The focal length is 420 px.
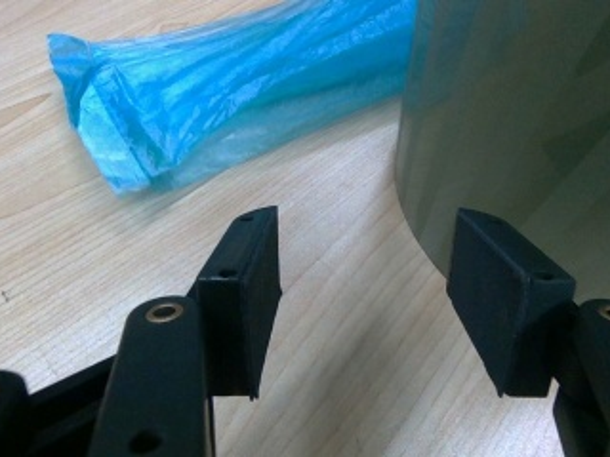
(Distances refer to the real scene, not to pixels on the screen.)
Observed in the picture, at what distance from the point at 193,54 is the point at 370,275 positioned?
0.467ft

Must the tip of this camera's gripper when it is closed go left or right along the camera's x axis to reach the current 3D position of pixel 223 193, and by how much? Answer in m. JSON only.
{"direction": "left", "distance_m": 0.052}

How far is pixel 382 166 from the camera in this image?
0.19 m

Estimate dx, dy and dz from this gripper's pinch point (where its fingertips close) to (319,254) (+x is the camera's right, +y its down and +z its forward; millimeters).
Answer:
(-10, 3, 59)

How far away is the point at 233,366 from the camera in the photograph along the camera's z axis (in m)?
0.08

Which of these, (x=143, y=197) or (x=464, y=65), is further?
(x=143, y=197)

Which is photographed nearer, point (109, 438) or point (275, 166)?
point (109, 438)

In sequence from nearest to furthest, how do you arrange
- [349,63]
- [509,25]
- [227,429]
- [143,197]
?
1. [509,25]
2. [227,429]
3. [143,197]
4. [349,63]

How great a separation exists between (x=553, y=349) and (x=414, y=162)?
3.66 inches

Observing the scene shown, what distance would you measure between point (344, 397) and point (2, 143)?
0.19 metres

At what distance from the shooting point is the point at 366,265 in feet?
0.56

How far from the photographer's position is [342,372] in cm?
14.9

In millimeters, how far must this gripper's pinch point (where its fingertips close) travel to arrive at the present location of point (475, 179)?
36

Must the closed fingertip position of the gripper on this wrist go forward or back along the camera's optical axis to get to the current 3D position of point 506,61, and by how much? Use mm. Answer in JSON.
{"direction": "back", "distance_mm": 22}

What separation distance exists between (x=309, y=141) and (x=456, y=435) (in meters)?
0.14

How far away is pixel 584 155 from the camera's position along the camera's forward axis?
9.0cm

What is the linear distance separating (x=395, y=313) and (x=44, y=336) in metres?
0.13

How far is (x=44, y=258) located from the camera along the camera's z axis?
17.2cm

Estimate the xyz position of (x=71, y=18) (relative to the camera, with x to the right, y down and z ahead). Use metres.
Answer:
(-0.134, -0.122, 0.245)

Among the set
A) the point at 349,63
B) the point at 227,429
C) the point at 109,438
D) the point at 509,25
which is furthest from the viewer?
the point at 349,63

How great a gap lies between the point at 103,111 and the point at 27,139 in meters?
0.04

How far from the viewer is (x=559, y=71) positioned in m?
0.08

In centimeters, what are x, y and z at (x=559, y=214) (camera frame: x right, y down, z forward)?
(6.2, -0.3, 9.6)

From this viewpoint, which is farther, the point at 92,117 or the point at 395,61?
the point at 395,61

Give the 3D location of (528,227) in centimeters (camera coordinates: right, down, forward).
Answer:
(5.6, 0.0, 10.0)

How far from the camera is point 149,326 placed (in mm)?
67

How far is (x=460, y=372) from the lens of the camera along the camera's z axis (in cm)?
14.9
